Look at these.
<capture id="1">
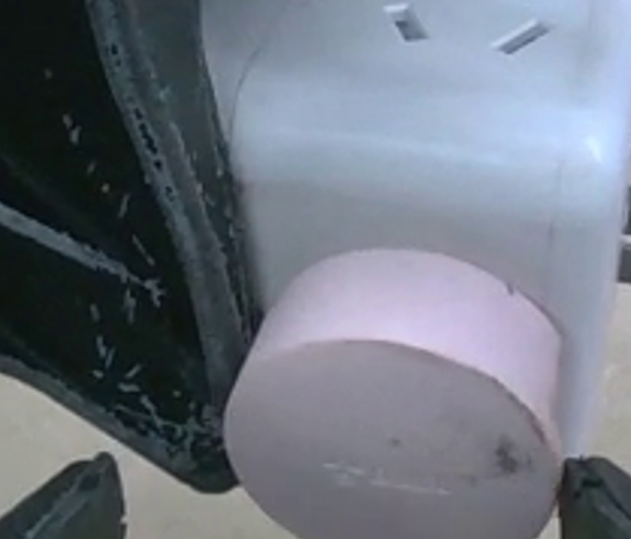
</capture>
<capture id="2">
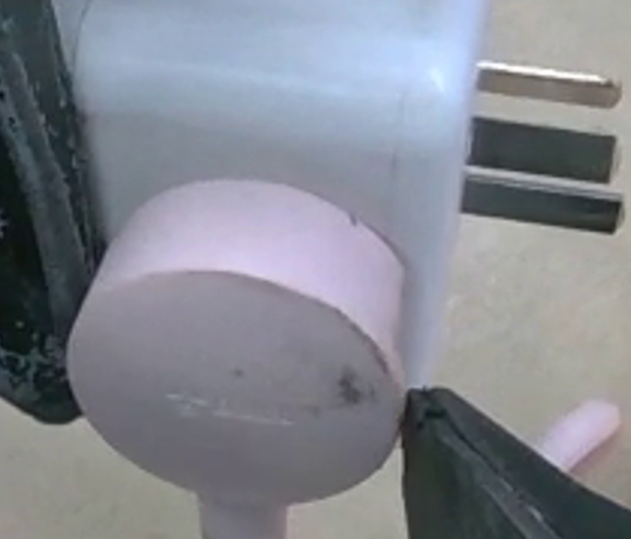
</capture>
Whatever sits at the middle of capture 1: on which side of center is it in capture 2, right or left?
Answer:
left
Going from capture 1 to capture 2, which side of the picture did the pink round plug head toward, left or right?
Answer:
left
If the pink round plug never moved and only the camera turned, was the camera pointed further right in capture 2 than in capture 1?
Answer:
yes
